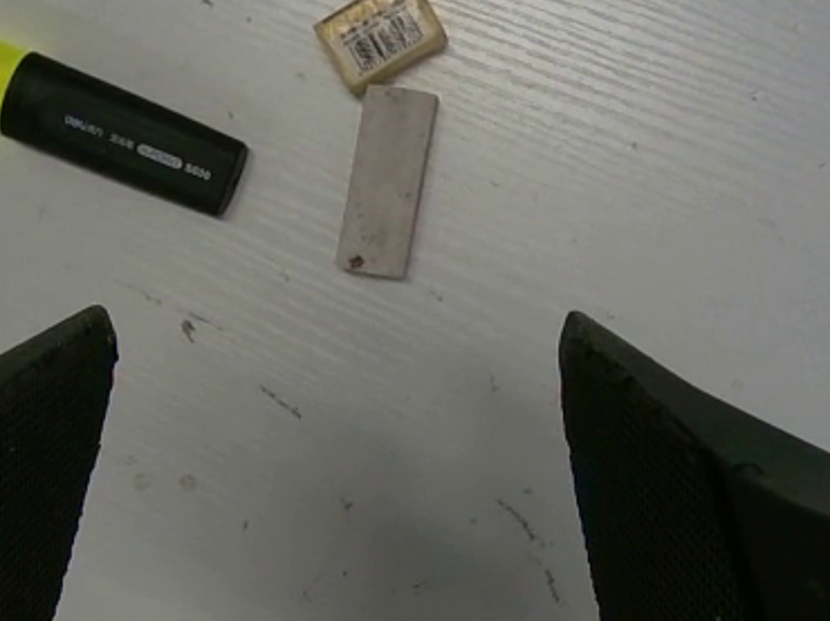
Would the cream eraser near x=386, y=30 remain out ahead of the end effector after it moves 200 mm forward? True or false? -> False
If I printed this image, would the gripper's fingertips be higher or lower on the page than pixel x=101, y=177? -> Lower
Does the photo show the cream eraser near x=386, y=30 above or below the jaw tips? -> Above
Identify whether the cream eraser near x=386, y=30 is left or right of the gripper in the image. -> Right
